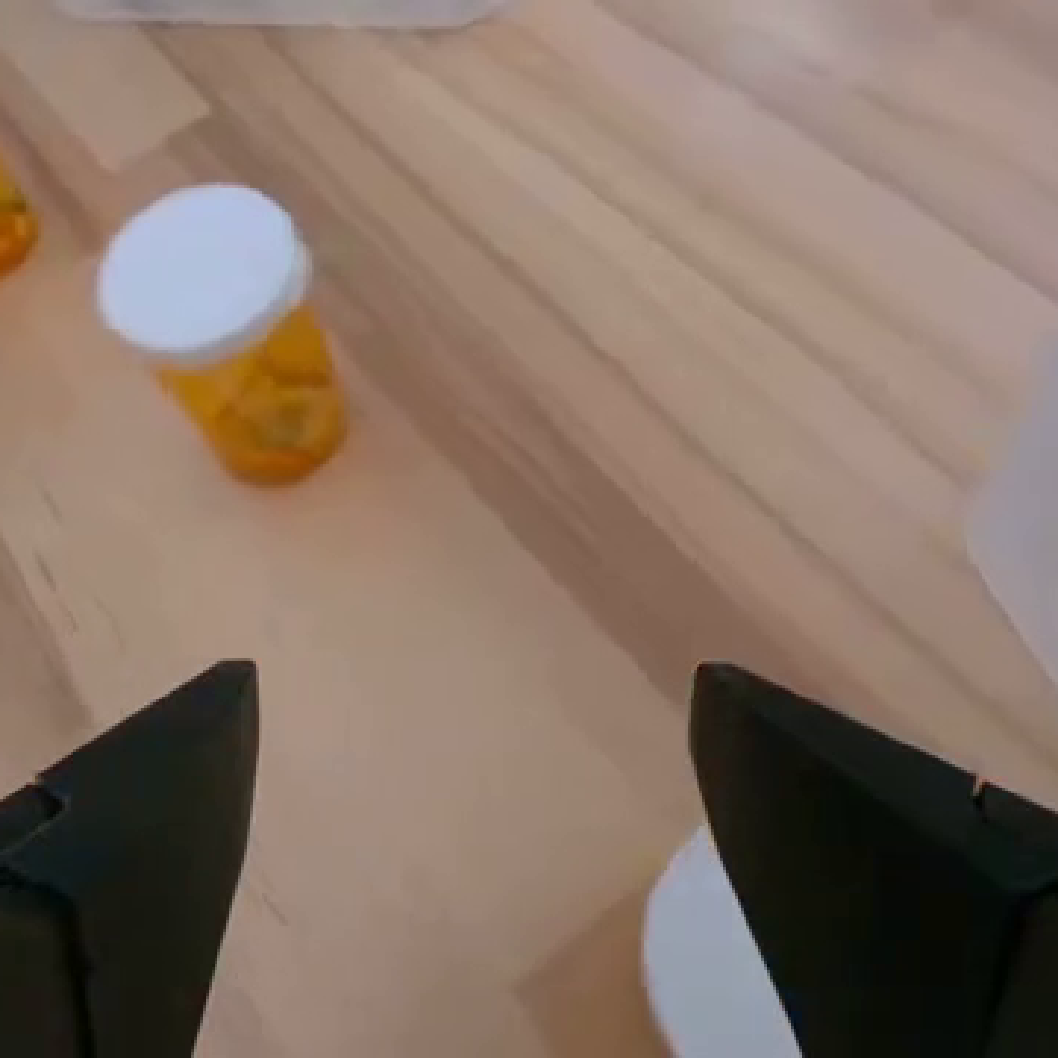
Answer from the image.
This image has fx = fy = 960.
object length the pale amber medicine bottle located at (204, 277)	2.9in
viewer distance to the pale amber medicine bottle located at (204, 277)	7.9in
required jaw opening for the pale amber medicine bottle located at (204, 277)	1.6in
